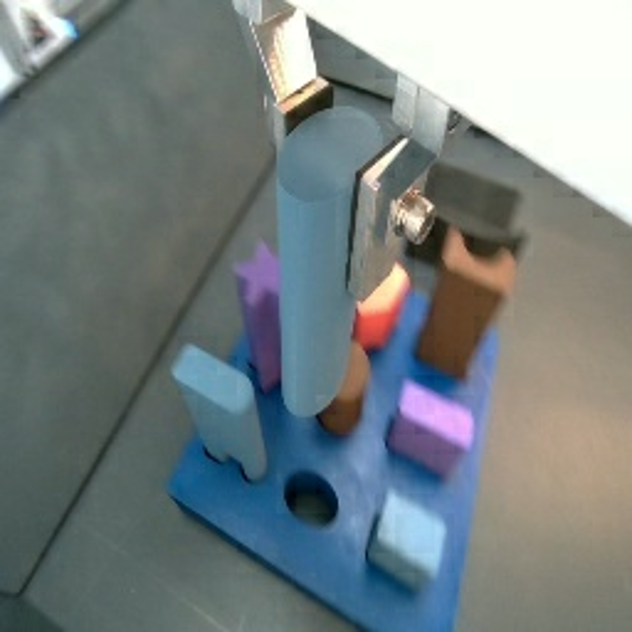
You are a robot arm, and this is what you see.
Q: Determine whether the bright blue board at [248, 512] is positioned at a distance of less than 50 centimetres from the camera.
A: Yes.
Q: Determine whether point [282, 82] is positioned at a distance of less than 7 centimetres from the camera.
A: No.
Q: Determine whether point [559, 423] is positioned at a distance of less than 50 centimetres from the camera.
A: Yes.
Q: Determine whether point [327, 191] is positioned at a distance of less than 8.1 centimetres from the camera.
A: No.
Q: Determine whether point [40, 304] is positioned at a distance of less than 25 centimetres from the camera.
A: No.
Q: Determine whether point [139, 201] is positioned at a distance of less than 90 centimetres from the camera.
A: Yes.
